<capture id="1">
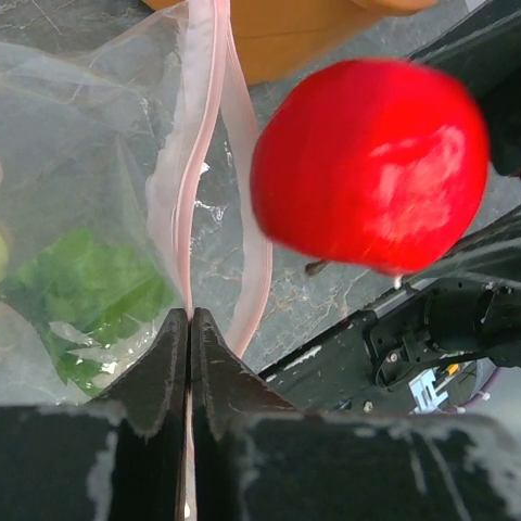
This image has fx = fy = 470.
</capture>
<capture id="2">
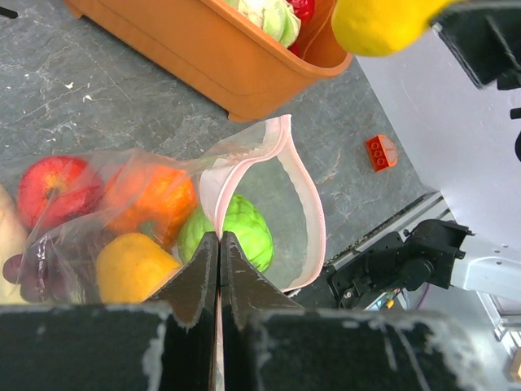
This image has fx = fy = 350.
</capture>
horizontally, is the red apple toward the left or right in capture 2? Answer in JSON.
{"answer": "left"}
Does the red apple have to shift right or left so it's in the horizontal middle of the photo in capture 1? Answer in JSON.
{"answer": "left"}
